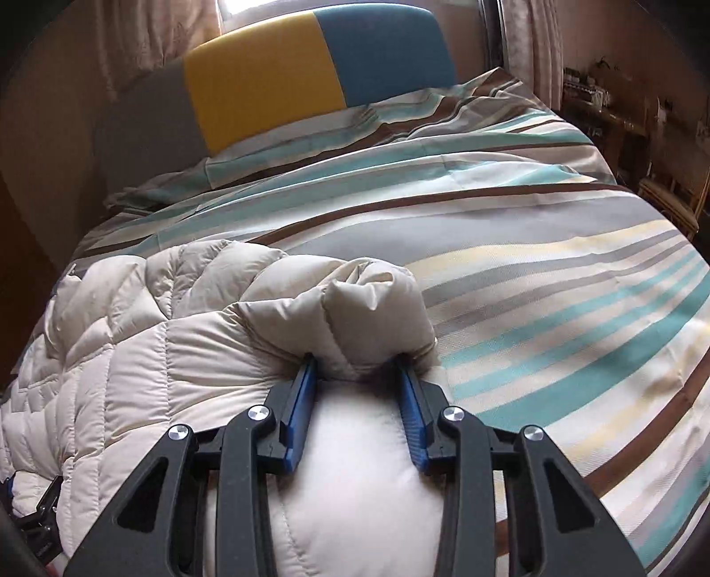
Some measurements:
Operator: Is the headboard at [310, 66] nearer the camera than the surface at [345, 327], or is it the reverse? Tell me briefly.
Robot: It looks like the surface at [345, 327] is nearer.
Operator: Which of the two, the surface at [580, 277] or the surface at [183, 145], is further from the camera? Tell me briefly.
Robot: Looks like the surface at [183, 145].
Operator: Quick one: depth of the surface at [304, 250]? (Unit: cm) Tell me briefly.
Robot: I'd estimate 17.8 cm.
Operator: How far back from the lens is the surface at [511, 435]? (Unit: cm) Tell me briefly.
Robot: The camera is 6.9 cm from the surface at [511, 435].
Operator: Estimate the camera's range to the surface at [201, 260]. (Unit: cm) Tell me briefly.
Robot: The camera is 16.3 cm from the surface at [201, 260].
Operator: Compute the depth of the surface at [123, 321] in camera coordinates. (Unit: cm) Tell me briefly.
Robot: It's about 14.7 cm away.
